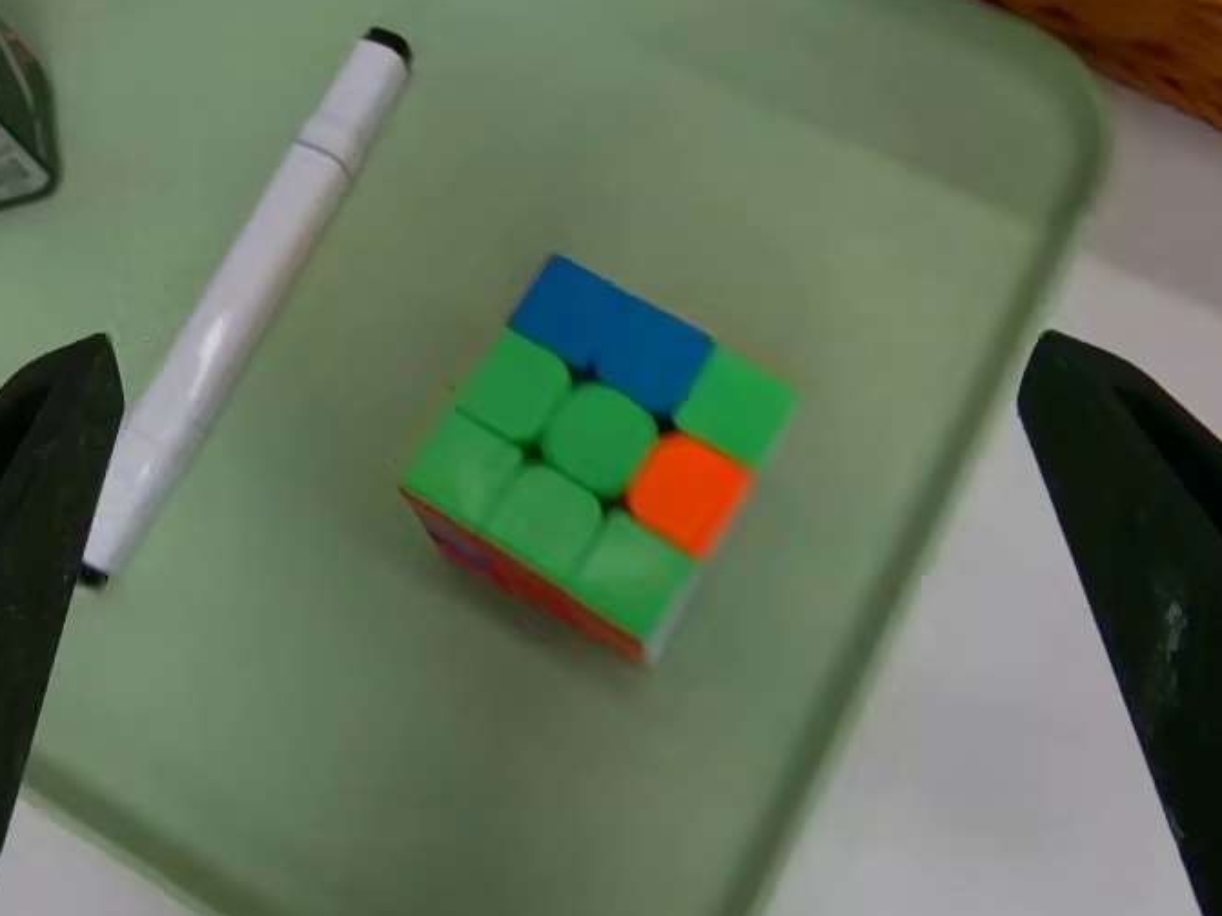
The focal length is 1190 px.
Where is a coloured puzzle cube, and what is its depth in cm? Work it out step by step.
Location: (580, 472)
Endpoints: (465, 382), (726, 531)
Span in pixels = √((726 - 465)² + (531 - 382)²) = 301 px
Real span ≈ 5.5 cm
Distance = focal length × real span / span in pixels = 1190 × 5.5 / 301 = 21.7 cm
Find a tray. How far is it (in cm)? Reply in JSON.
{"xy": [476, 813], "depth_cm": 25.4}
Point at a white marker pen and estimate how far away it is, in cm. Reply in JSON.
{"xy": [168, 421], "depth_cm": 27.1}
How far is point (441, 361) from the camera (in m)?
0.283
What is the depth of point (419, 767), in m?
0.258
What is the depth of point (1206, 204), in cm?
27.7
